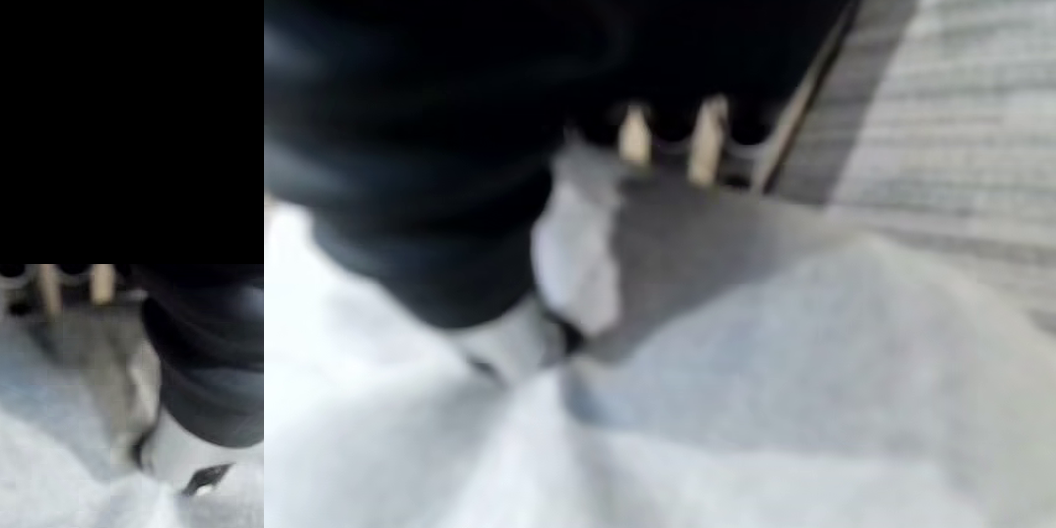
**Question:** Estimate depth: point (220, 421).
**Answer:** Roughly 7.5 cm.

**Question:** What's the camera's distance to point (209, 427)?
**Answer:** Roughly 7.8 cm.

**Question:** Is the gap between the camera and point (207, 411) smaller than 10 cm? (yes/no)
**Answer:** Yes.

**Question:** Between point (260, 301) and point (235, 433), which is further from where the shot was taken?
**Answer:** Point (235, 433).

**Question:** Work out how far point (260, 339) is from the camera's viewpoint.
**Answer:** Roughly 5.9 cm.

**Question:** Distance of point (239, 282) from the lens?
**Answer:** Roughly 5.7 cm.

